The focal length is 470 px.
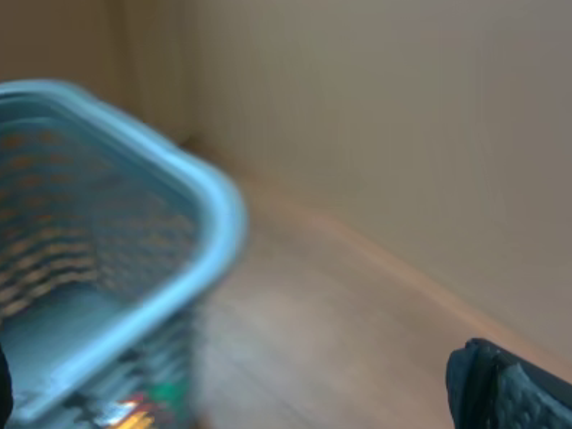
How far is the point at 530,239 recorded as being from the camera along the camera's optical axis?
0.486 metres

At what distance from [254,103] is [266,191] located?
0.475ft

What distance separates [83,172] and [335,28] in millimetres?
309

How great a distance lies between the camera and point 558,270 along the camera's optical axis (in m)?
0.485

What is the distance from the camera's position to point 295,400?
1.655 feet

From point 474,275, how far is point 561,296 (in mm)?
87

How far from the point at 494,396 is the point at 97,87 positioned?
25.69 inches

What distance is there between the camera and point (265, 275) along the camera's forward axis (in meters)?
0.625

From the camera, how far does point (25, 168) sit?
1.360 feet

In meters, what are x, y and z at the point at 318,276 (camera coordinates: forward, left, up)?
(0.628, -0.040, -0.081)

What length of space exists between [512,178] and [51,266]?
483mm

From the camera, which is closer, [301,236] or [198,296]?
[198,296]

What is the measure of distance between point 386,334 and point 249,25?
0.422 metres

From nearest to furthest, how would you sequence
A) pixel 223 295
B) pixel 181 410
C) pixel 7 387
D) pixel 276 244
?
pixel 7 387 → pixel 181 410 → pixel 223 295 → pixel 276 244

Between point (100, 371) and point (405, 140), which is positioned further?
point (405, 140)

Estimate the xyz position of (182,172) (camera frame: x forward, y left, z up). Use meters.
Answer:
(0.308, 0.070, 0.028)

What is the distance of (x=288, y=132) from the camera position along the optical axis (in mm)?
657

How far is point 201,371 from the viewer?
0.520 metres

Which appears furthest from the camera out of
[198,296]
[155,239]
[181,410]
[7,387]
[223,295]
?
[223,295]

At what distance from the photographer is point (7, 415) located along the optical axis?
0.092 meters

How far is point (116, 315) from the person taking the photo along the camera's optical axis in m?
0.508

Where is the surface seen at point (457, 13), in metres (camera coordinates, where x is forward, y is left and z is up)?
(0.422, -0.149, 0.177)

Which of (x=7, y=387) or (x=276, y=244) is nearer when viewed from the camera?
(x=7, y=387)
